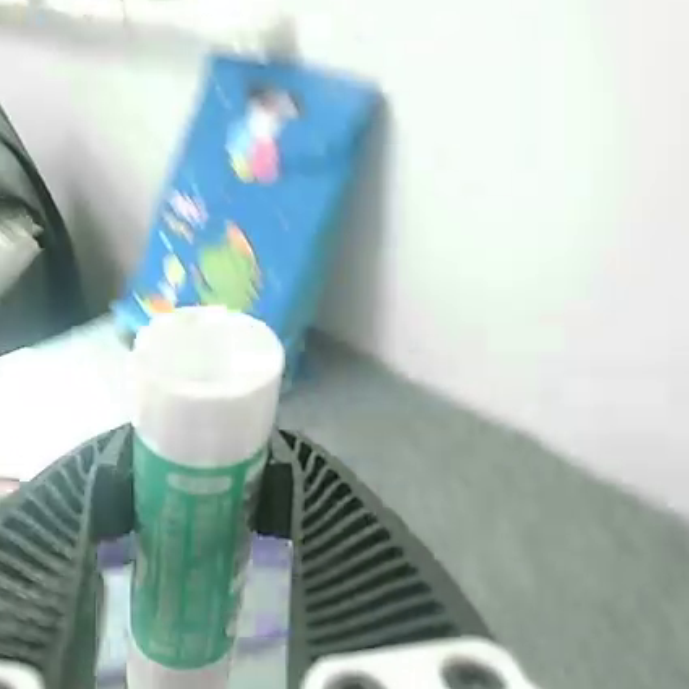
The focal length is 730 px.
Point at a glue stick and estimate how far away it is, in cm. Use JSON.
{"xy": [206, 363], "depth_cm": 10.7}
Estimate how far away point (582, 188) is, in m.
0.456
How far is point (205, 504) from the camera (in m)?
0.109
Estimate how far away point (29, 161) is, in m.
0.847
